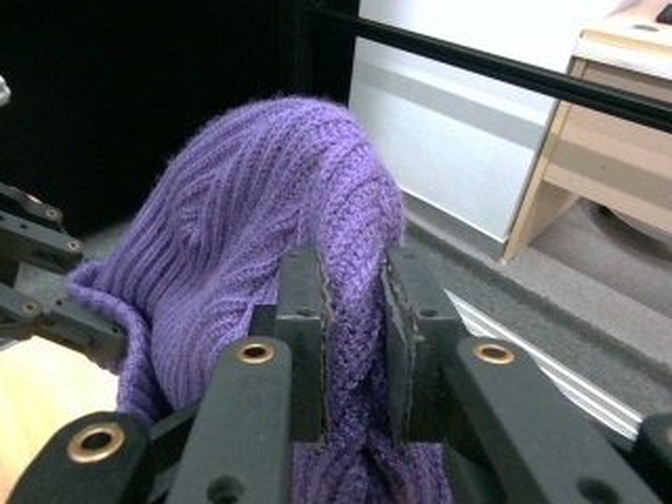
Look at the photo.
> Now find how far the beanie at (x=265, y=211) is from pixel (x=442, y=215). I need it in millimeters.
1574
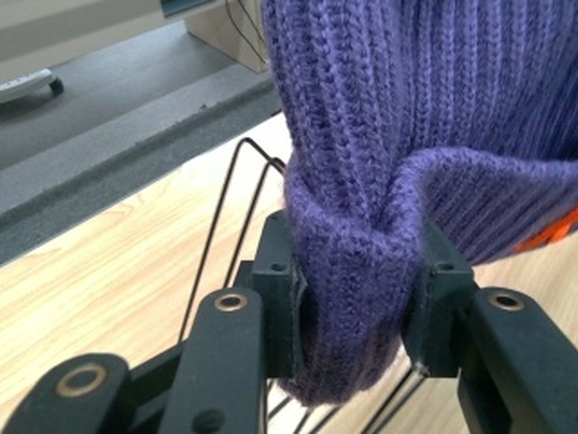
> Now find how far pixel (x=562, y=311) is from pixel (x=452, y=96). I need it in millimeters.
356
